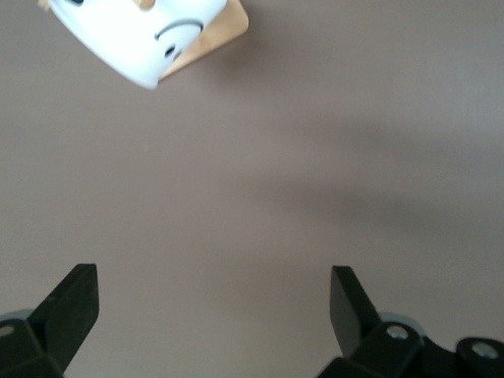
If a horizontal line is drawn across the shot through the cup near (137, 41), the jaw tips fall below it.
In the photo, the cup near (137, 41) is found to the left of the gripper.
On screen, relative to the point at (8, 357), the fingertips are higher.
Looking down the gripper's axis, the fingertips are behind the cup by 9.6 cm.
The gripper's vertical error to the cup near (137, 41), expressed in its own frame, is 11.5 cm up.
